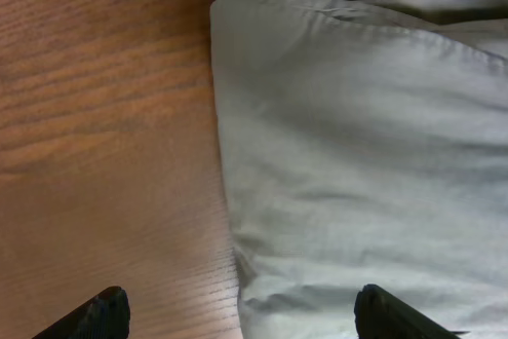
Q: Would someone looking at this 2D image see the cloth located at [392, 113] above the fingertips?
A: yes
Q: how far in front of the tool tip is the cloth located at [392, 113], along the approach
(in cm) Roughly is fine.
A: 16 cm
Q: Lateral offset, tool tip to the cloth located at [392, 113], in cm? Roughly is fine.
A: 10 cm right
